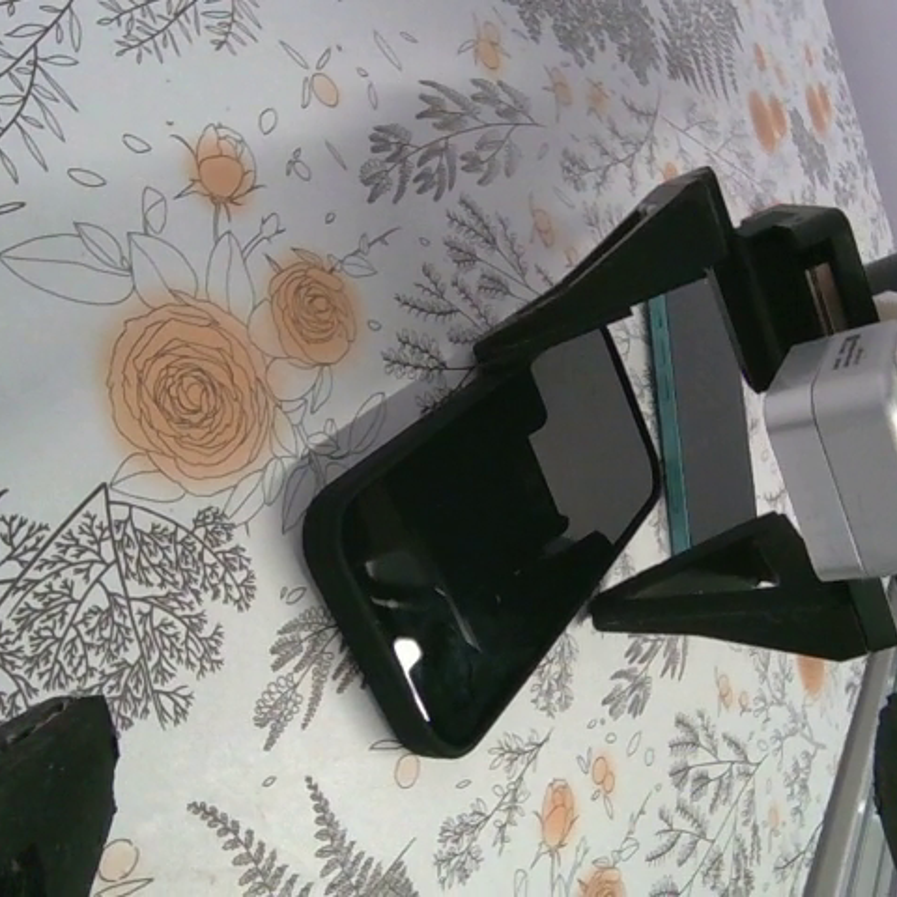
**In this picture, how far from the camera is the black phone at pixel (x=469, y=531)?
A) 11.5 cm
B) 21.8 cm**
B

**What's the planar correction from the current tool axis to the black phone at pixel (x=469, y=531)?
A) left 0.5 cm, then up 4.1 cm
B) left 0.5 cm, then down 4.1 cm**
B

